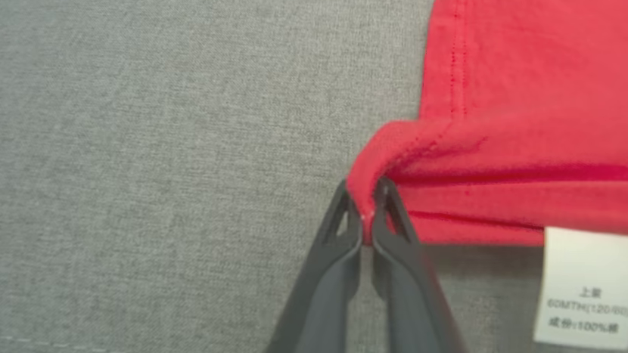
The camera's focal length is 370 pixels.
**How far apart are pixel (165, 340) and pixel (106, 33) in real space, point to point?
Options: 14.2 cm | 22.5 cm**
14.2 cm

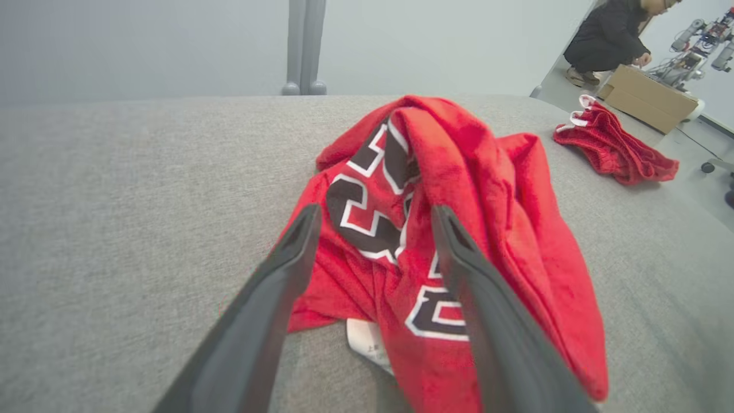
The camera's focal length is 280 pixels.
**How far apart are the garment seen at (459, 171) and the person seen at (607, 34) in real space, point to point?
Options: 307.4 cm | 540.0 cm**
307.4 cm

